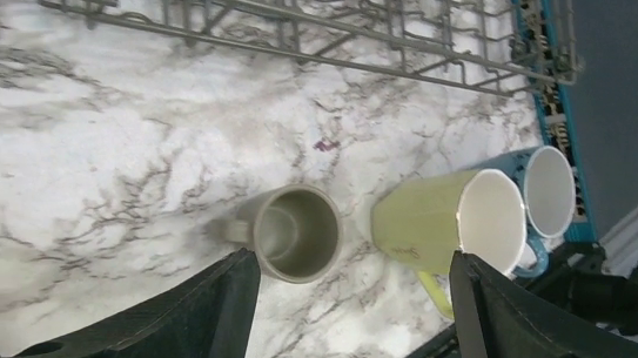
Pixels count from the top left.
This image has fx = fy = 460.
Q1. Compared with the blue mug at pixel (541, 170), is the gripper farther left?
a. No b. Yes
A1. b

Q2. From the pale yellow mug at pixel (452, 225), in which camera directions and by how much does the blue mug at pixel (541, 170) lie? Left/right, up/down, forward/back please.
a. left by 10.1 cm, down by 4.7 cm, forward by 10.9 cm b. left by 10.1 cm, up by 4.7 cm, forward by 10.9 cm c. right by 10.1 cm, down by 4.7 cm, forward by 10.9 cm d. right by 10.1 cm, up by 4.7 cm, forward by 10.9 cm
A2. d

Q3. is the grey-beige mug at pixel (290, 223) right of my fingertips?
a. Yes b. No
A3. b

